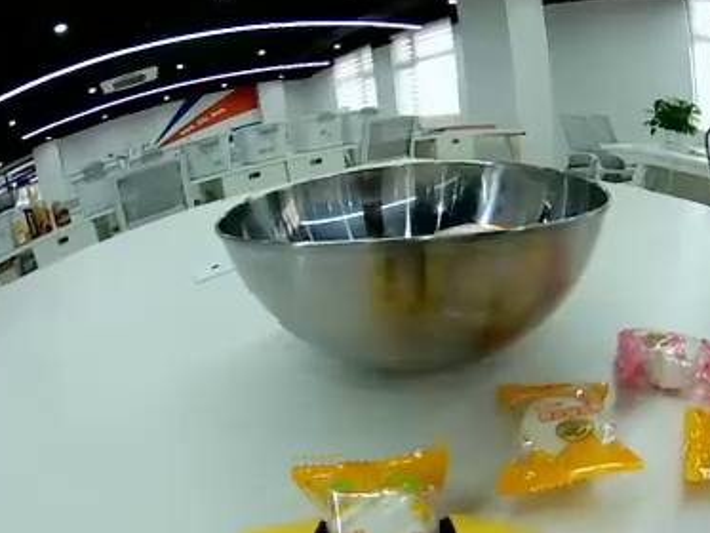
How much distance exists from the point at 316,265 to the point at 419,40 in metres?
6.277

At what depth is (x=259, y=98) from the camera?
6897 mm

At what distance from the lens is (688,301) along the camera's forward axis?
223 mm

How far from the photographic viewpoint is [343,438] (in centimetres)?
16.4

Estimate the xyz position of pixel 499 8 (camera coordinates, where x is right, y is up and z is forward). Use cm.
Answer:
(140.4, 276.5, 337.5)

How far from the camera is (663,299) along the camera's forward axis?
0.233 m

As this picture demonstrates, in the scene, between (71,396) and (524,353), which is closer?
(524,353)

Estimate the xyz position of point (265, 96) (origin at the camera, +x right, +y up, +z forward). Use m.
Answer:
(-1.605, 3.062, 6.603)

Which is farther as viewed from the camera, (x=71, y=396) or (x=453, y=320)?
(x=71, y=396)

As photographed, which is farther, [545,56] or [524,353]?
[545,56]

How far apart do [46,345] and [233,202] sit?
1.991 feet

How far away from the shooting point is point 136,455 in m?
0.165

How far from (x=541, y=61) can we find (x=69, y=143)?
749.6 centimetres

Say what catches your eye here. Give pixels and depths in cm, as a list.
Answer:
- steel bowl [415, 256]: 11.8 cm
- white table [50, 417]: 20.2 cm
- yellow marshmallow packet [374, 522]: 9.4 cm

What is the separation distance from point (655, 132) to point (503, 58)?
1.977 m

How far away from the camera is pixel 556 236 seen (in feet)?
0.395

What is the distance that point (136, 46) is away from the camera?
3.876 meters

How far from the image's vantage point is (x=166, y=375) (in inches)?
9.21
